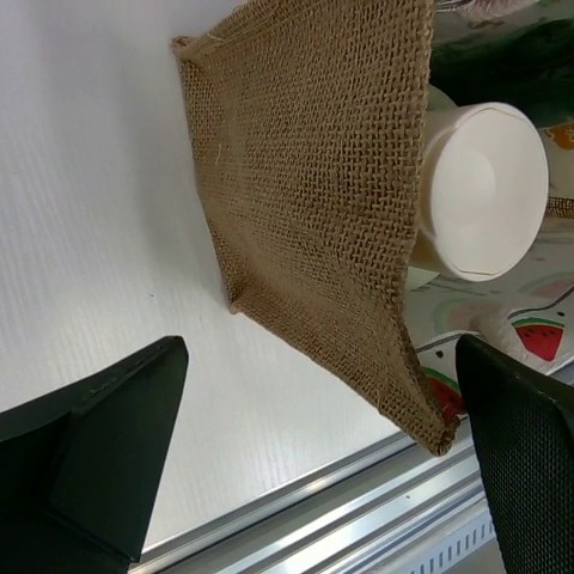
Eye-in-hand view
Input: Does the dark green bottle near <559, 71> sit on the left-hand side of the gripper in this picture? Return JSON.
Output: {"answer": false}
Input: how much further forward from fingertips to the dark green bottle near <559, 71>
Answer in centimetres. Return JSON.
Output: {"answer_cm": 6.4}
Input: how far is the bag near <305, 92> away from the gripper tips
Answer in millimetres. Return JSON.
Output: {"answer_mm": 78}
